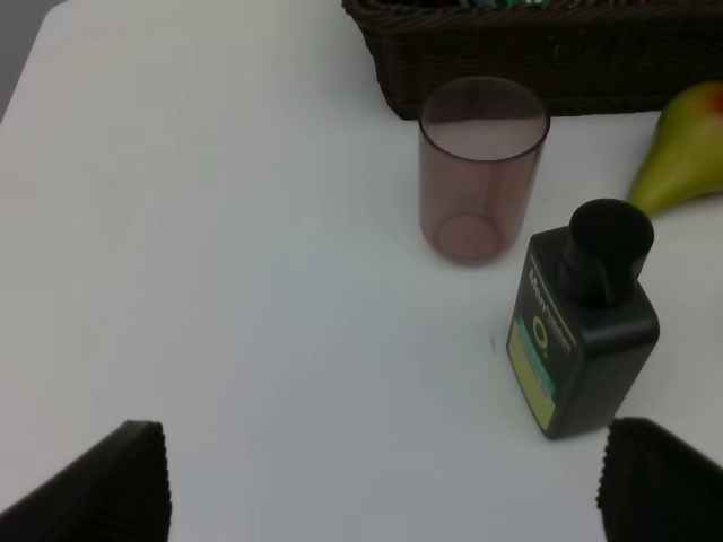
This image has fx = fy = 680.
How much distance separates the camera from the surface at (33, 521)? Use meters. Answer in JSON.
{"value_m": 0.086}
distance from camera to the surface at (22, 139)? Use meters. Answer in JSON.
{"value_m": 0.468}
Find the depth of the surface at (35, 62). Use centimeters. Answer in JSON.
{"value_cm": 51.4}
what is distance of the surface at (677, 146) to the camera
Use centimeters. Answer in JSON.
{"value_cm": 40.2}
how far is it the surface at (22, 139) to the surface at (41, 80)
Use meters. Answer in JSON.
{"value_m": 0.060}
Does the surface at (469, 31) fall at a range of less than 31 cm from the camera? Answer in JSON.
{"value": false}
